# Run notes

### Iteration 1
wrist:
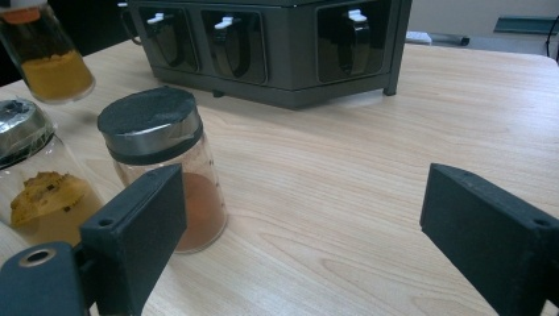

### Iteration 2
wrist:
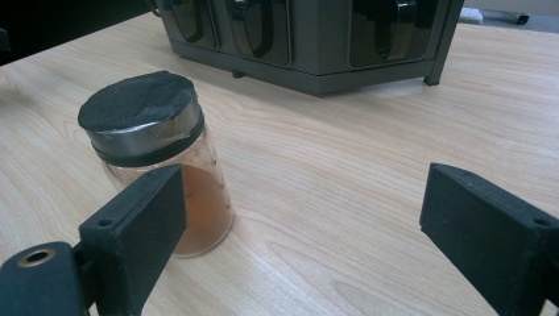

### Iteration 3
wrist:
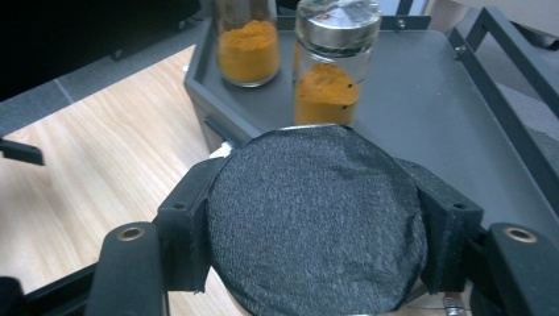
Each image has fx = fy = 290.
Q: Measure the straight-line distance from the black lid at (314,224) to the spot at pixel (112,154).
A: 0.431 m.
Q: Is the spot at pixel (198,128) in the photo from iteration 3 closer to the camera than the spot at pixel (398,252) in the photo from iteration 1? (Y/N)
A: N.
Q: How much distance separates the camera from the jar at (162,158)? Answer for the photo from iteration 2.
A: 0.138 m.
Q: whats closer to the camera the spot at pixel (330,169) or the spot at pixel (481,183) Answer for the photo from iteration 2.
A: The spot at pixel (481,183).
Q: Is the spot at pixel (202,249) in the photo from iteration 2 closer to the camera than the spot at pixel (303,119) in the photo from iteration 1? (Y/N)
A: Y.
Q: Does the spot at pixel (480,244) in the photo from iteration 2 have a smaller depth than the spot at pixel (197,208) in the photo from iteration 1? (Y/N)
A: Y.
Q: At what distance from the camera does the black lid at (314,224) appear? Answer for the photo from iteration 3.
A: 0.070 m.
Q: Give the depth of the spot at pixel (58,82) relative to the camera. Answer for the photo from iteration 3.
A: 1.502 m.
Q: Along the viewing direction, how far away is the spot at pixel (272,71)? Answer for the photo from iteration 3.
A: 0.306 m.
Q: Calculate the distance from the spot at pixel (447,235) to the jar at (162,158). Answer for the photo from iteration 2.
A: 0.121 m.
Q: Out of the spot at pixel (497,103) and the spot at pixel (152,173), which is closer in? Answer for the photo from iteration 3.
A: The spot at pixel (497,103).
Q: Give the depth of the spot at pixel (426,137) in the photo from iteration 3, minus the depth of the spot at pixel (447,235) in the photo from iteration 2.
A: 0.187 m.
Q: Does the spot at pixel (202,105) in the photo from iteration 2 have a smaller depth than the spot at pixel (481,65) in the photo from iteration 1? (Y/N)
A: Y.
